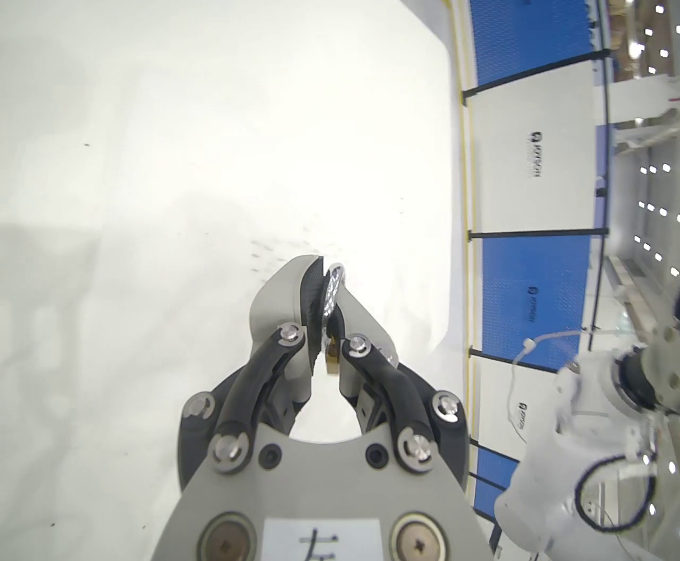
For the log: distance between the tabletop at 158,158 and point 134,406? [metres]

0.15 m

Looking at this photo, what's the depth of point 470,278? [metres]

2.86 m

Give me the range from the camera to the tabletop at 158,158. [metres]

0.15 m

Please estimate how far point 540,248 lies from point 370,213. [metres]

2.87 m

